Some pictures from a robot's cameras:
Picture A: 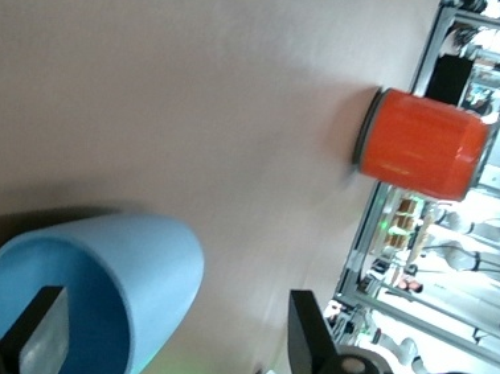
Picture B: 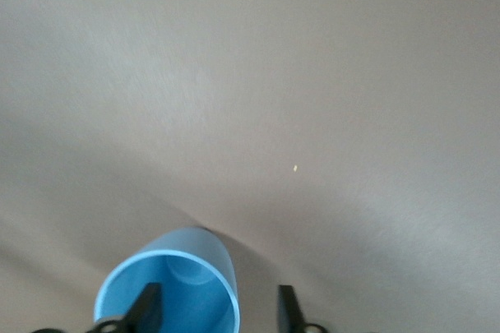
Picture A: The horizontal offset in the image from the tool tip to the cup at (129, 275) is 23 mm to the left.
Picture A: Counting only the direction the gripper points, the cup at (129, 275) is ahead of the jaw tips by 49 mm.
